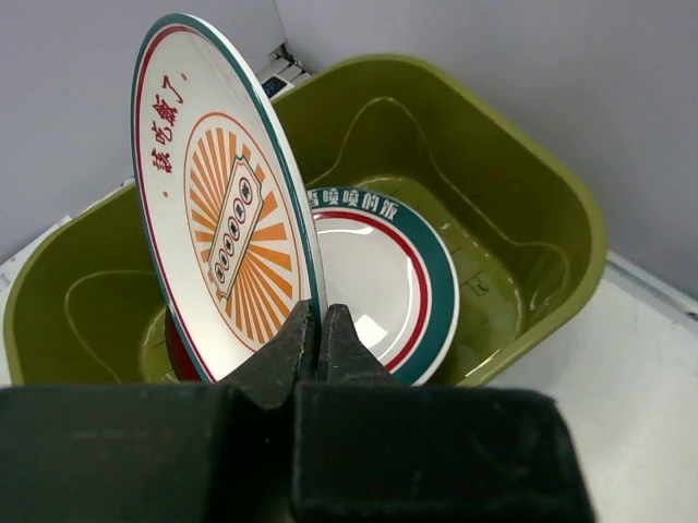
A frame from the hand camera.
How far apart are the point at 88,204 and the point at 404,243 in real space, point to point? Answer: Approx. 47.5 centimeters
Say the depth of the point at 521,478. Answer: Approx. 3.0 centimeters
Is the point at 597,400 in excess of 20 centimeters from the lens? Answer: Yes
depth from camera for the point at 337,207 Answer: Approx. 38.1 centimeters
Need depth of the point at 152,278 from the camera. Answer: Approx. 41.6 centimeters
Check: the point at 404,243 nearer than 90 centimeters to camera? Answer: Yes
